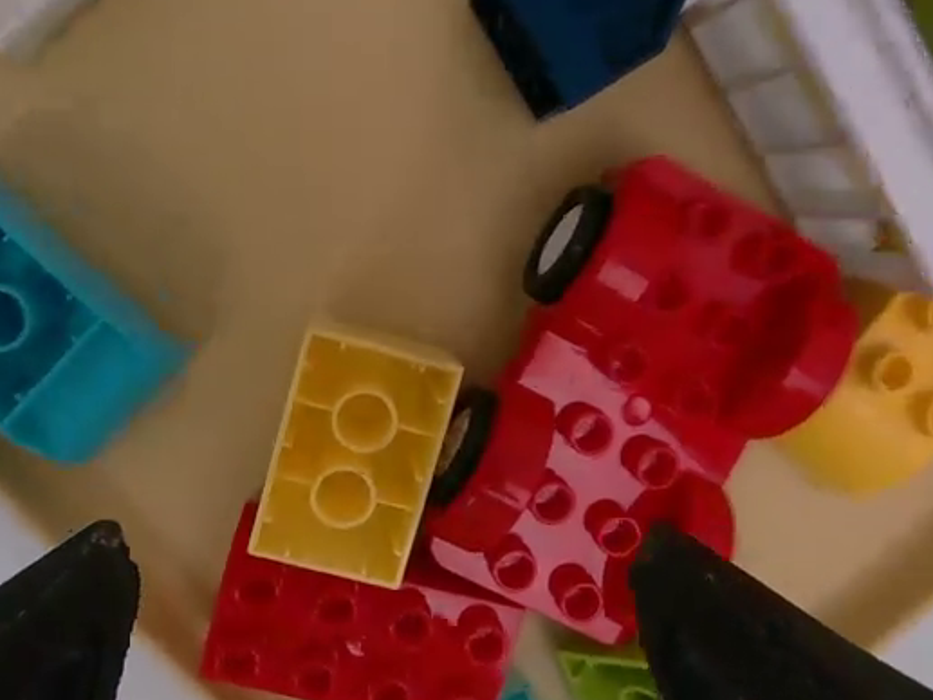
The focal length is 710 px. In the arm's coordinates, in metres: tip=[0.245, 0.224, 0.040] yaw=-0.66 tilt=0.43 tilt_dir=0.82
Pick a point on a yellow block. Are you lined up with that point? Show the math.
Yellow block: at (370, 396)
Where the gripper would land: (369, 471)
Offset right in the image ≈ 0.001 m
Offset up in the image ≈ 0.016 m
Image right, in the arm's axes = (cos(yaw), sin(yaw)) = (cos(-0.66), sin(-0.66)) = (0.790, -0.613)
Image up, in the arm's axes = (-sin(yaw), cos(yaw)) = (0.613, 0.790)
Move = offset right * image right + offset up * image up = 0.001 * (0.790, -0.613) + 0.016 * (0.613, 0.790) = (0.011, 0.012) m
Target = tip + move = (0.245, 0.224) + (0.011, 0.012) = (0.256, 0.236) m
Length of the move = sqrt(0.011^2 + 0.012^2) = 0.016 m
Lined up (within 0.02 m)? 0.016 < 0.02, so yes
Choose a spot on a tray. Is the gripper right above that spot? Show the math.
Tray: at (278, 130)
Where the gripper would land: (369, 471)
Offset right in the image ≈ -0.019 m
Offset up in the image ≈ 0.073 m
Image right, in the arm's axes = (cos(yaw), sin(yaw)) = (cos(-0.66), sin(-0.66)) = (0.790, -0.613)
Image up, in the arm's axes = (-sin(yaw), cos(yaw)) = (0.613, 0.790)
Move = offset right * image right + offset up * image up = -0.019 * (0.790, -0.613) + 0.073 * (0.613, 0.790) = (0.030, 0.069) m
Target = tip + move = (0.245, 0.224) + (0.030, 0.069) = (0.275, 0.293) m
Length of the move = sqrt(0.030^2 + 0.069^2) = 0.075 m
Lined up (within 0.02 m)? 0.075 >= 0.02, so no
